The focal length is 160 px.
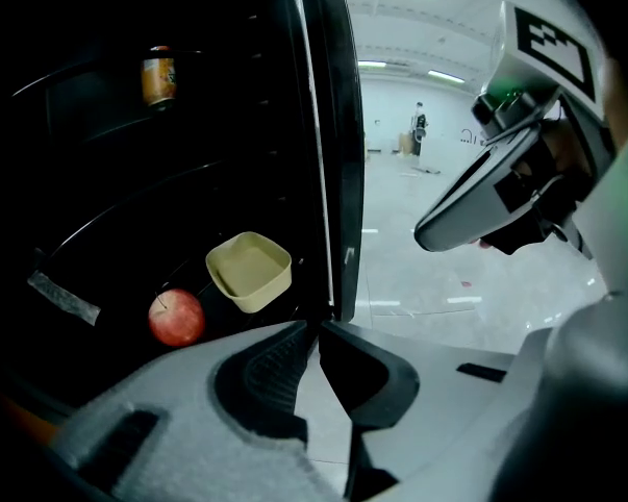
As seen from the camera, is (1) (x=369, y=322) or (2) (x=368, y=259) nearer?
(1) (x=369, y=322)

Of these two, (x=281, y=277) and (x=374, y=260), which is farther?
(x=374, y=260)

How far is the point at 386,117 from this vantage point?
315.0 centimetres

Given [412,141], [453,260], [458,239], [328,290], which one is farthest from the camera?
[412,141]

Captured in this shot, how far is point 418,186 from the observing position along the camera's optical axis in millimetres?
1442

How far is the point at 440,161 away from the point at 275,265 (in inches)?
116.83

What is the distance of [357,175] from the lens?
0.645 ft

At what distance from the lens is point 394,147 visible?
355.7 centimetres

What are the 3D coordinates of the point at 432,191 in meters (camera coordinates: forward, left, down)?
(1.320, -1.220, -0.604)

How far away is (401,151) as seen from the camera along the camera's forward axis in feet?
11.584

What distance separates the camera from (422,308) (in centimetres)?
45.3

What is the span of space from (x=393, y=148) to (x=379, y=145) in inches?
15.35

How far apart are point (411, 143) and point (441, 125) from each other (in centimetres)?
99.5

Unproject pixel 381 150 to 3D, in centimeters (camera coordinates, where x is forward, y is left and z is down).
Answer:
(377.4, -193.2, -284.8)

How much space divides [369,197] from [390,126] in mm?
3854

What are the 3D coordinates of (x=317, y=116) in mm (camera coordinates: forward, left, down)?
(144, -4, -154)

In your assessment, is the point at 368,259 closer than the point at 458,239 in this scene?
No

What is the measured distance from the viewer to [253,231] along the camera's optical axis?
317mm

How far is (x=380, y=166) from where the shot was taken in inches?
92.97

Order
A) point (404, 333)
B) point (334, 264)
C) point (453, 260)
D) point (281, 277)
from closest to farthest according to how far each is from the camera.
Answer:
point (281, 277)
point (334, 264)
point (404, 333)
point (453, 260)

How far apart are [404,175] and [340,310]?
2191 millimetres

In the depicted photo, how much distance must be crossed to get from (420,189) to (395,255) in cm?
121.3

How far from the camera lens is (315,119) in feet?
0.484
